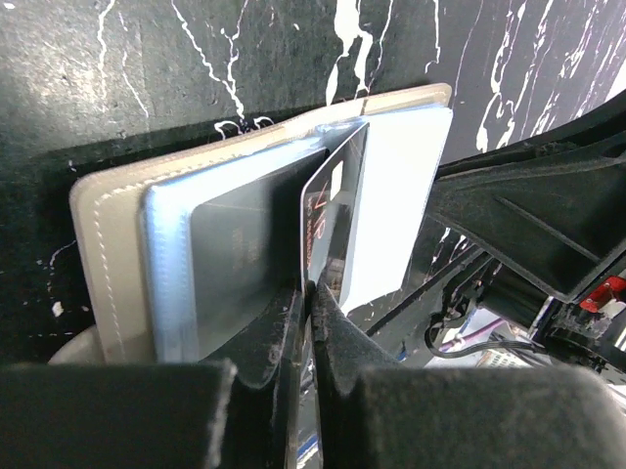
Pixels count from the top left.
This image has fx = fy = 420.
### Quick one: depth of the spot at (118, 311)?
10.0 centimeters.

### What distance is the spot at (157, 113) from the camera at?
9.5 centimeters.

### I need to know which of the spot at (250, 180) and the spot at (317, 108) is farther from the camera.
The spot at (317, 108).

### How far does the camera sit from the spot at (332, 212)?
14.4 centimeters.

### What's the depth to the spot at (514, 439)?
3.0 centimeters.

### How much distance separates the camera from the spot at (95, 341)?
10.8 centimeters.

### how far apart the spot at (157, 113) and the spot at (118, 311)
4.7 centimeters.

